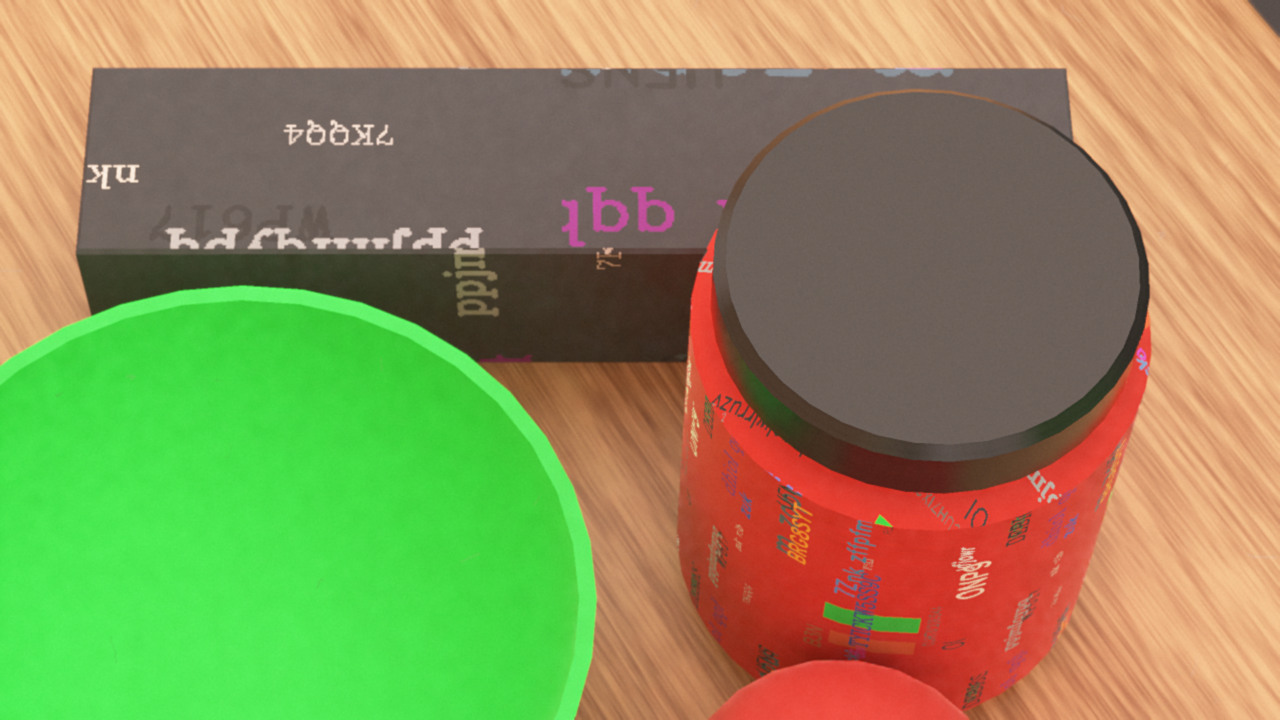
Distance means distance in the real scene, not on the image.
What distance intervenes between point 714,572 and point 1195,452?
0.110 metres

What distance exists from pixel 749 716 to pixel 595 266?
0.102 meters

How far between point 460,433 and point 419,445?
12 millimetres

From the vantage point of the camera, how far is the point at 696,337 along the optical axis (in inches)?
20.78

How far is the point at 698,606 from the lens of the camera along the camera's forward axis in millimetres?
588

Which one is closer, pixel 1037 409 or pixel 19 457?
pixel 1037 409

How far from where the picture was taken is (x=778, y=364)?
0.503 m

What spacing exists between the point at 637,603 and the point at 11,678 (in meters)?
0.118

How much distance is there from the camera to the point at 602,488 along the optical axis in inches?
24.00

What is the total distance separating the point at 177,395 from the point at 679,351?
0.331ft

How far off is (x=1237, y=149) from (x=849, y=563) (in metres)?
0.173

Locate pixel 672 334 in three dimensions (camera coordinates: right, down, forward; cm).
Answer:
(0.6, -0.5, 61.4)

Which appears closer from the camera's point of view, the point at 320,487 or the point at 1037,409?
the point at 1037,409

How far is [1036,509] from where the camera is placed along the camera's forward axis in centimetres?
51.4

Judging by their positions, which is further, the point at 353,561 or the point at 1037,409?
the point at 353,561

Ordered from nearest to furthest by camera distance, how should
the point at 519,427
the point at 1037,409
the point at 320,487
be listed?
the point at 1037,409
the point at 519,427
the point at 320,487

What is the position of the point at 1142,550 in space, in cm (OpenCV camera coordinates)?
(9.7, 3.7, 60.5)

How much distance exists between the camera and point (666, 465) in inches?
24.11

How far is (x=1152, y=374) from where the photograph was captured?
625mm

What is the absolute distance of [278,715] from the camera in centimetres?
58.0

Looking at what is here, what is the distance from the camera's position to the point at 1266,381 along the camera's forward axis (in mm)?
625

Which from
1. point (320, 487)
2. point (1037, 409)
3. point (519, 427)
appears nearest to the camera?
point (1037, 409)

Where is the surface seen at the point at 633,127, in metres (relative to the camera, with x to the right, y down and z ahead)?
(-0.001, -0.045, 0.601)
